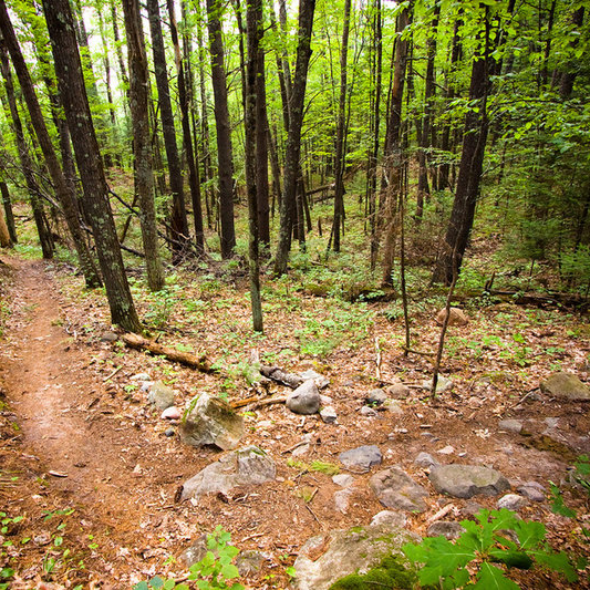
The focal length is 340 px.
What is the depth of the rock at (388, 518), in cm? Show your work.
Opposite edges: (372, 517), (407, 520)
Actual size: about 35.3 cm
Size in the image = sqrt((407 - 372)^2 + (520 - 517)^2) = 35 px
Depth = focal length * actual size / size in the image = 340 * 35.3 / 35 = 342.9 cm
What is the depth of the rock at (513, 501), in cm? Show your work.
Opposite edges: (498, 499), (525, 505)
Actual size: about 28.6 cm
Size in the image = sqrt((525 - 498)^2 + (505 - 499)^2) = 28 px
Depth = focal length * actual size / size in the image = 340 * 28.6 / 28 = 347.3 cm
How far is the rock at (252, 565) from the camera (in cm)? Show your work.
Opposite edges: (236, 562), (264, 562)
Actual size: about 25.4 cm
Size in the image = 264 - 236 = 28 px
Depth = focal length * actual size / size in the image = 340 * 25.4 / 28 = 308.4 cm
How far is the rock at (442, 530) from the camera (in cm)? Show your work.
Opposite edges: (427, 529), (463, 531)
Actual size: about 34.0 cm
Size in the image = sqrt((463 - 427)^2 + (531 - 529)^2) = 36 px
Depth = focal length * actual size / size in the image = 340 * 34.0 / 36 = 321.1 cm
